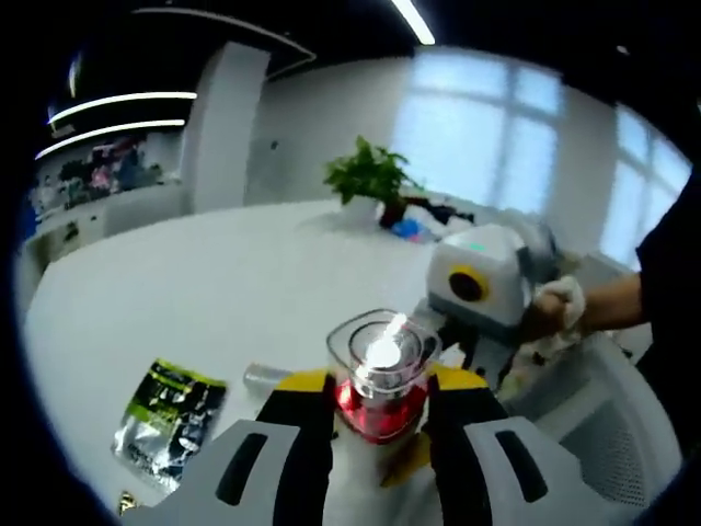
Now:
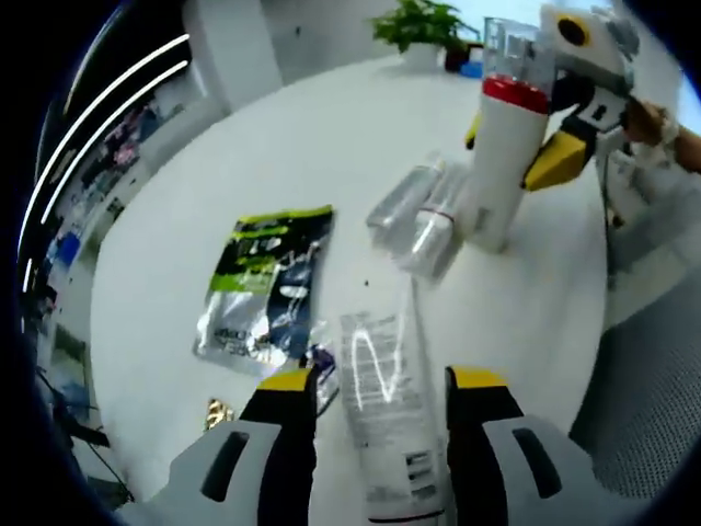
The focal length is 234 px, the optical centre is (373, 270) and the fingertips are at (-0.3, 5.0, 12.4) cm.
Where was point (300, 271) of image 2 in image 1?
[195, 431]
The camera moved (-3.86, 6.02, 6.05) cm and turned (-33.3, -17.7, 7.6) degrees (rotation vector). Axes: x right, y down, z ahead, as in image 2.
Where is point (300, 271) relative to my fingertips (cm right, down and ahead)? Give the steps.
Same point in image 1: (195, 431)
Lens distortion: too large to triangulate
Estimated depth ≈ 17.9 cm
Right of the camera ≈ -5.8 cm
Down from the camera ≈ 0.1 cm
Offset = (right, down, depth) - fingertips = (-5.8, 0.1, 17.9) - (-0.3, 5.0, 12.4) = (-5.5, -4.9, 5.5) cm
Between the fingers? no
